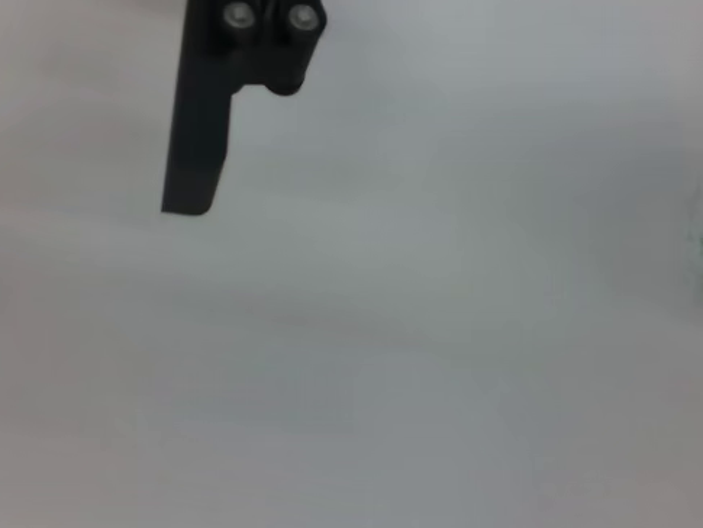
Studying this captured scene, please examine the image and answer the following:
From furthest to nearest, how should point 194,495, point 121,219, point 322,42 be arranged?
point 322,42, point 121,219, point 194,495

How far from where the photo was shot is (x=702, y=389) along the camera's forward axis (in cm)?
23.0

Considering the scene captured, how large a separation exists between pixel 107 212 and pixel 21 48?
0.064 meters

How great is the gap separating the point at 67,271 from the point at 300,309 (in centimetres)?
6.1

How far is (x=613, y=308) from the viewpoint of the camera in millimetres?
240

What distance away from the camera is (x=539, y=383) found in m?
0.227

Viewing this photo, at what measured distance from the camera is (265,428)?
0.215 m

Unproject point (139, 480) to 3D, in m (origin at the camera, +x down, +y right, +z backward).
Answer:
(0.050, -0.049, -0.206)

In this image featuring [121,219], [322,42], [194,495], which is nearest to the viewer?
[194,495]

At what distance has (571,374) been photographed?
0.229 metres

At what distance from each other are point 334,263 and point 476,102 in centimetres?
7.3

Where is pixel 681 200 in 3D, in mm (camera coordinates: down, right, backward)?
(-19, 98, -260)

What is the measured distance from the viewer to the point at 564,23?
29.0 cm

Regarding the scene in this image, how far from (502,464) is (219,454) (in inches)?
2.71

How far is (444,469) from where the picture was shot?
0.701 feet

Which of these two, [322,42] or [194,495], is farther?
[322,42]

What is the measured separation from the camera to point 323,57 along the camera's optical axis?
0.274 meters

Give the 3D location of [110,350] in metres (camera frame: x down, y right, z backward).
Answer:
(0.022, -0.060, -0.221)

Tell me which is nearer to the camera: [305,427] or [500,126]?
[305,427]

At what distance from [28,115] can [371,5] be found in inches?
4.42

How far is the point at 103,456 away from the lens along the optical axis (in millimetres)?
208

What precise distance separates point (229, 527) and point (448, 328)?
75 millimetres

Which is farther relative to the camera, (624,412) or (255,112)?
(255,112)
